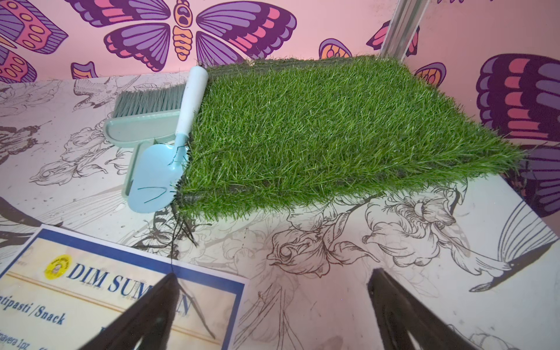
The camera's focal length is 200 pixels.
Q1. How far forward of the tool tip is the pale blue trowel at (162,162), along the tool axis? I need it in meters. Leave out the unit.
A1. 0.140

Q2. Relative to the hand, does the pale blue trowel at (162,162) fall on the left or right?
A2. left

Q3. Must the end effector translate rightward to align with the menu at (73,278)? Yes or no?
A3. No

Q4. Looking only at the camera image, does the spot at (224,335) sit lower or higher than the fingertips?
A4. Lower

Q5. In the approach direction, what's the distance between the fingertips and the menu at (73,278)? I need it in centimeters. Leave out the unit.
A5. 4.4

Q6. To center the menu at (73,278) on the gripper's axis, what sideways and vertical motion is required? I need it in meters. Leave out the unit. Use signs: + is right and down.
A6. -0.167, 0.058

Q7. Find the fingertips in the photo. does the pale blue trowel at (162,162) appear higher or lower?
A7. Higher

